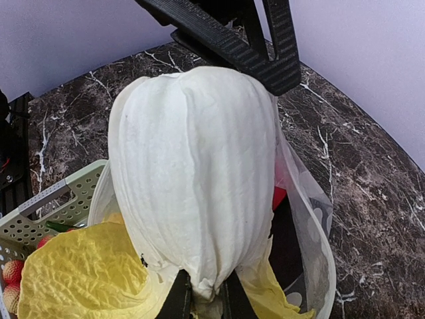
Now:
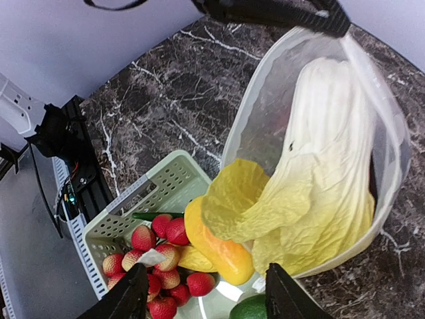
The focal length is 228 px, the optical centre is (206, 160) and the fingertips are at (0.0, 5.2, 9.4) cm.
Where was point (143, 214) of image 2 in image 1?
[57, 224]
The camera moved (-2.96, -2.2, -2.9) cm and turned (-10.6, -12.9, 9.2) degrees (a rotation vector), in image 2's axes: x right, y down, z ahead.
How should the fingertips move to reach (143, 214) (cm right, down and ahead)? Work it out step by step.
Match in image 1: (57, 224)
Lens distortion: too large to triangulate
Estimated depth: about 33.7 cm
Right of the camera: about -9.8 cm
Down from the camera: about 8.4 cm
Offset = (right, down, depth) - fingertips = (-9.8, 8.4, 33.7) - (0.0, 5.2, 9.4) = (-9.8, 3.2, 24.3) cm
Between the fingers? no
